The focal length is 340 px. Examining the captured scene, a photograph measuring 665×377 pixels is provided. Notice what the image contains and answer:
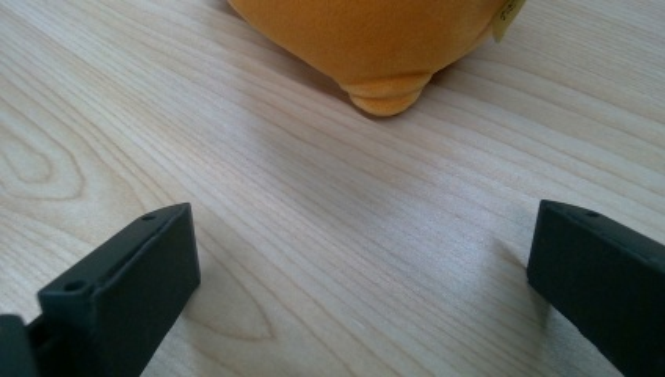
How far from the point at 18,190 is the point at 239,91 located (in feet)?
0.259

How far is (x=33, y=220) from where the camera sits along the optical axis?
0.347 ft

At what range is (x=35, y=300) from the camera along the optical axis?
0.308 ft

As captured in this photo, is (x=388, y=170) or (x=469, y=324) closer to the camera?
(x=469, y=324)

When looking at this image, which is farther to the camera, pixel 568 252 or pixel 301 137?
pixel 301 137

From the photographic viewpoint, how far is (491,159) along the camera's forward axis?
11.5 centimetres

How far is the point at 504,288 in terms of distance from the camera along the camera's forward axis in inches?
3.76

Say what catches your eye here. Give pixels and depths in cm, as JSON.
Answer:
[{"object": "pale tag", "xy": [508, 18], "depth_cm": 8.9}]

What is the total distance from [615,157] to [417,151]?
2.63 inches

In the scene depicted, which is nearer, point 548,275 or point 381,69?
point 548,275

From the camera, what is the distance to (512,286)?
96 millimetres

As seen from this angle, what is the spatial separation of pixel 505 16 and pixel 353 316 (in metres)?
0.090

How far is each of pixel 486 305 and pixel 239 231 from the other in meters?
0.074

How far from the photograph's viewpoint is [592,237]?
6.7 cm

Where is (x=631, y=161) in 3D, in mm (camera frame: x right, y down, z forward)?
(101, -9, 114)

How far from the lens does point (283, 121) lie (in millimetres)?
122

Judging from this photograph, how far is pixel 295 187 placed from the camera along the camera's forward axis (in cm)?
11.0

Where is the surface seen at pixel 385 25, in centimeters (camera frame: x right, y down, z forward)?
(1.4, -4.1, 8.7)
